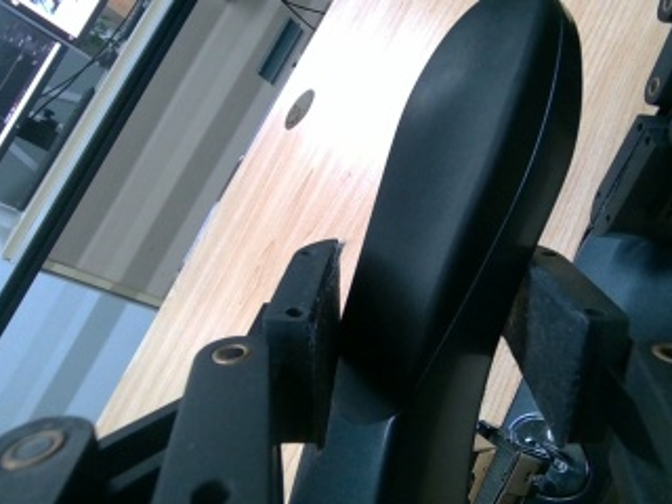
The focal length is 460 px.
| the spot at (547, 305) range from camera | 7.6 centimetres |
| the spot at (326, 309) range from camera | 8.4 centimetres |
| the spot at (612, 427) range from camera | 6.5 centimetres |
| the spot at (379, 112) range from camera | 35.6 centimetres |
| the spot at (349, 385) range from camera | 8.5 centimetres |
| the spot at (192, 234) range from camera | 153.3 centimetres |
